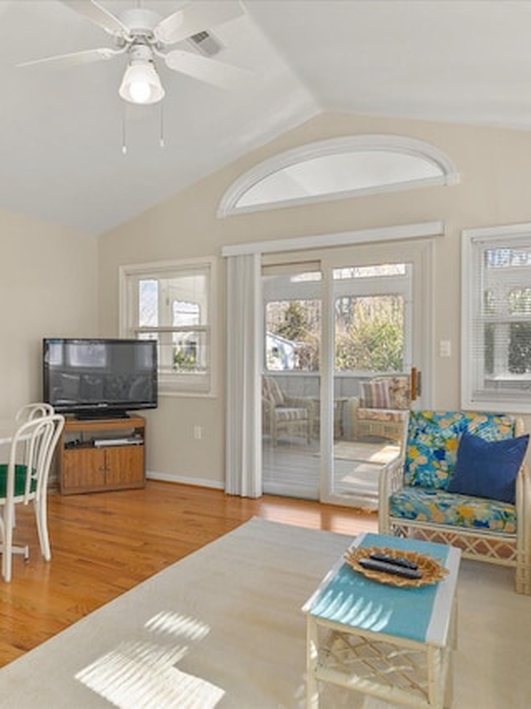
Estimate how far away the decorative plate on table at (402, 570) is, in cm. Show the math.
Edge pixels: (344, 560), (447, 574)
True size: about 37.6 cm
Size in the image = sqrt((447 - 344)^2 + (574 - 560)^2) = 104 px
Focal length: about 510 px
Depth = focal length * true size / size in the image = 510 * 37.6 / 104 = 184.4 cm
